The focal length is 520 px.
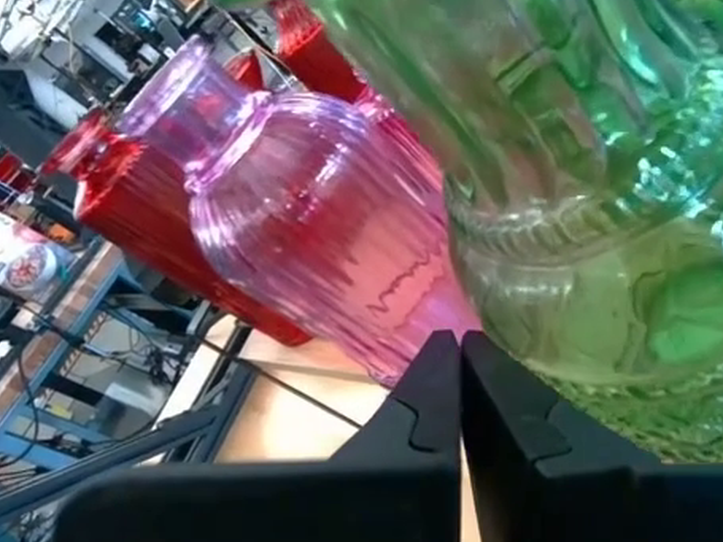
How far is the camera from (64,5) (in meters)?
4.072

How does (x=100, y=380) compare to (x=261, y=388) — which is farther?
(x=100, y=380)

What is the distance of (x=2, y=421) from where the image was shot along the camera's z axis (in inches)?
59.49

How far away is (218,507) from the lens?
3.6 cm

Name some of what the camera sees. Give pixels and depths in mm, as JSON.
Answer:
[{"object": "pink vase", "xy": [334, 232], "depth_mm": 140}]

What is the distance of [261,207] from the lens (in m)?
0.135

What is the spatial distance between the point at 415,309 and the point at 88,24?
16.105 ft

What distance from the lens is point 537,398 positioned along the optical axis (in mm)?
69

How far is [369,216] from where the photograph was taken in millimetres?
142

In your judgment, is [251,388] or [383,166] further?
[251,388]

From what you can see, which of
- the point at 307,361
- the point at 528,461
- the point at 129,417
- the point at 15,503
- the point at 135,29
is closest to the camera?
the point at 528,461

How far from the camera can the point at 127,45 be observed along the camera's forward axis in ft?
13.982

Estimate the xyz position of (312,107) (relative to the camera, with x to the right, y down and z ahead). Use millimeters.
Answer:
(-12, -43, 134)

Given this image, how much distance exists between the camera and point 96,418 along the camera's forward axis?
2.744 metres

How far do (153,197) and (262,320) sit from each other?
82mm

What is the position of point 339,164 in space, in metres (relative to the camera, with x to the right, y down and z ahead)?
(-0.005, -0.028, 0.134)

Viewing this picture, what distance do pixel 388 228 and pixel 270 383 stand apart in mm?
444
